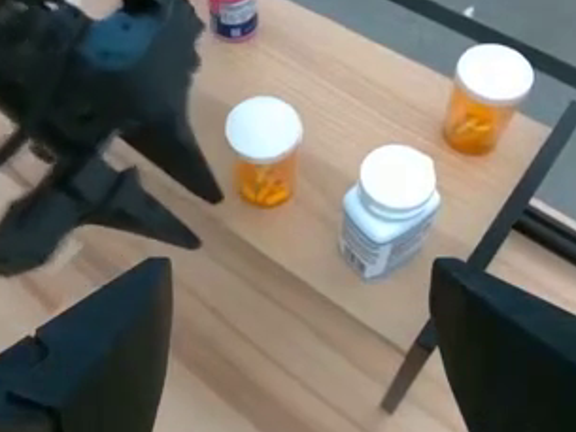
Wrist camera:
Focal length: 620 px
In the camera's view, should the gripper head left or right to get from the white cap at (495, 76) to the white bottle at (391, 200)?
a: right
b: left
b: left

Taking min over x of the image's centre point and the white bottle at (391, 200), which would be picked, the centre or the object?
a: the centre
b: the object
a: the centre

A caption banner slides in from one edge of the photo. From which edge, top or bottom, must it come to cover the white bottle at (391, 200) before the white cap at (495, 76)?
a: top
b: bottom
b: bottom

